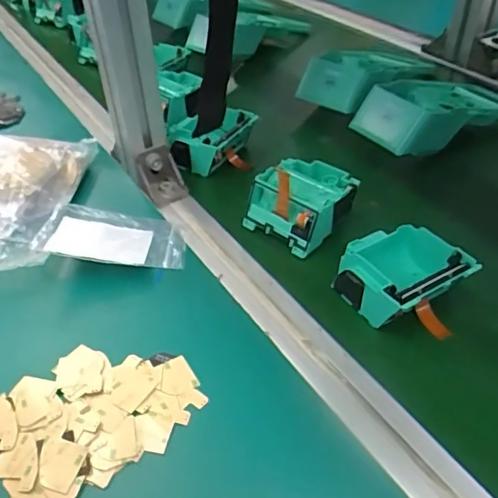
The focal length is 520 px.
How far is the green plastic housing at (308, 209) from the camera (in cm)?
45.7
